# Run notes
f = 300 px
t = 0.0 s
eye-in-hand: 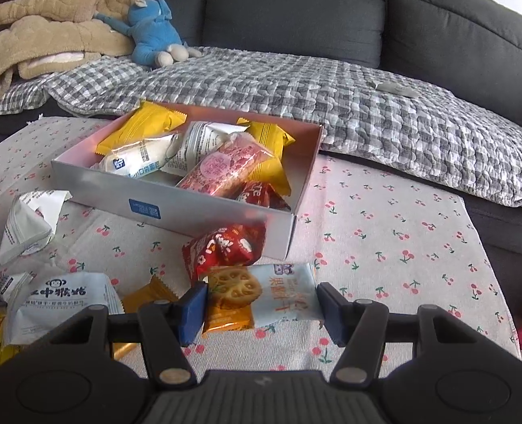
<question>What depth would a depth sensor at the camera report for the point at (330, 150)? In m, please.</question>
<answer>0.380 metres</answer>
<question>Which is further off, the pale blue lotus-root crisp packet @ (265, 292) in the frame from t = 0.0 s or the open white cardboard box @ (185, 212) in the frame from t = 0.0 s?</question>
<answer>the open white cardboard box</answer>
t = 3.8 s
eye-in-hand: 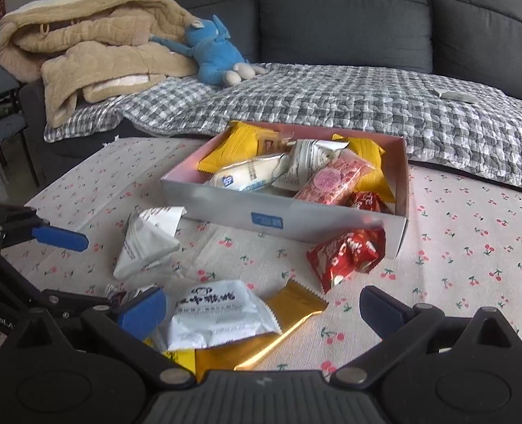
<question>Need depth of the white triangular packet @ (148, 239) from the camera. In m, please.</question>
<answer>0.253 metres</answer>
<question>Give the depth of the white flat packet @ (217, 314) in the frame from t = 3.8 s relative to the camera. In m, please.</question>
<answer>0.183 metres</answer>
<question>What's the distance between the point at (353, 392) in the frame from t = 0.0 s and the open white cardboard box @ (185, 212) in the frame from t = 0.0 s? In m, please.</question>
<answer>0.201 metres</answer>
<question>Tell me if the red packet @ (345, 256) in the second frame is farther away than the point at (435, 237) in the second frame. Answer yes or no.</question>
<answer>no</answer>
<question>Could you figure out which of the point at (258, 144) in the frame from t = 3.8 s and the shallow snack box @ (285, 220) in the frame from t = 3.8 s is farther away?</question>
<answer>the point at (258, 144) in the frame from t = 3.8 s</answer>
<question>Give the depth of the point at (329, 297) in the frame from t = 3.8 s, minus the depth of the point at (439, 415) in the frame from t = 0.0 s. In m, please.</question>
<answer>0.186 metres</answer>
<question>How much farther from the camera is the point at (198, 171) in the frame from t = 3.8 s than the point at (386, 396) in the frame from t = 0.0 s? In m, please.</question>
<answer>0.331 metres</answer>
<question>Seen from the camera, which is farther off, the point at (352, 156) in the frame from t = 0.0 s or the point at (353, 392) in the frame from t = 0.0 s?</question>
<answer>the point at (352, 156) in the frame from t = 0.0 s</answer>
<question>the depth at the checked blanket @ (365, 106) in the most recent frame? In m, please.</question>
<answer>0.435 metres</answer>
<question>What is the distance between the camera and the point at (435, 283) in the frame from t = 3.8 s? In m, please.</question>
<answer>0.222 metres</answer>
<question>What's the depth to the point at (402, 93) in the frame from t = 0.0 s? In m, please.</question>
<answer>0.449 metres</answer>
